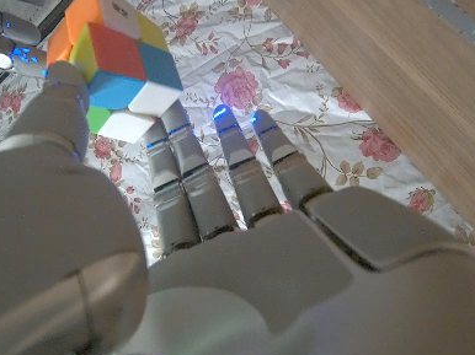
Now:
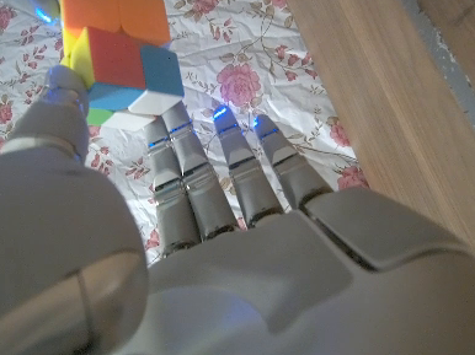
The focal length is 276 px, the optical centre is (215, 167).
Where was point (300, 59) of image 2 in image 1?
[289, 45]
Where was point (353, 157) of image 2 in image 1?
[369, 119]
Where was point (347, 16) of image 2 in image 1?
out of view
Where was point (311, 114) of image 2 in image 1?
[315, 92]
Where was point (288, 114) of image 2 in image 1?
[292, 100]
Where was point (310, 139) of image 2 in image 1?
[320, 116]
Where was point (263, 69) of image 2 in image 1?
[256, 66]
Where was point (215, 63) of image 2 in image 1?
[210, 76]
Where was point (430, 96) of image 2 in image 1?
[421, 31]
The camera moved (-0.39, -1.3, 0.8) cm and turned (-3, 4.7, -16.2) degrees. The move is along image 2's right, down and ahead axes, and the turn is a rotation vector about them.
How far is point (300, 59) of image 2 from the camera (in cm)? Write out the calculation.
In image 1: (289, 45)
Lens distortion: small, but non-square pixels can throw off triangulation
Depth by eye ~ 52.0 cm
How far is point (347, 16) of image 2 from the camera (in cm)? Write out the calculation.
In image 1: out of view, so can't triangulate
Depth by eye ~ 33.8 cm
